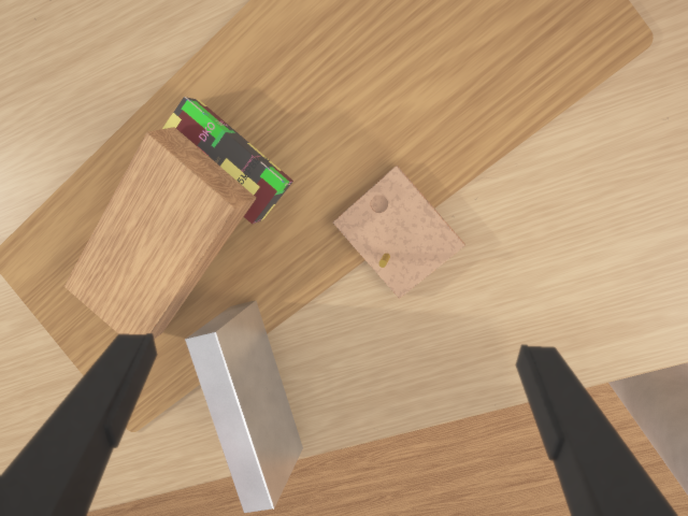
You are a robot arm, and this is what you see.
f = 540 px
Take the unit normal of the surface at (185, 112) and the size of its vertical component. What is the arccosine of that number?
0°
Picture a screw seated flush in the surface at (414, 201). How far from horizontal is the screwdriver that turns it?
90°
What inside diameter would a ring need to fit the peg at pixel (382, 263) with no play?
0.6 centimeters
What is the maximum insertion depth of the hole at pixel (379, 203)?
0.4 centimeters
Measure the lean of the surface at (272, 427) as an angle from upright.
0°
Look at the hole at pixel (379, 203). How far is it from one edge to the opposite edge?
1.3 centimeters
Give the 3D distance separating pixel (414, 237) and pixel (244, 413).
17.5 centimeters
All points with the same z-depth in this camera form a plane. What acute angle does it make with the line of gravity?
75°
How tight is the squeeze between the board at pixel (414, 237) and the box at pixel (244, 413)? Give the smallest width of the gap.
9.4 centimeters
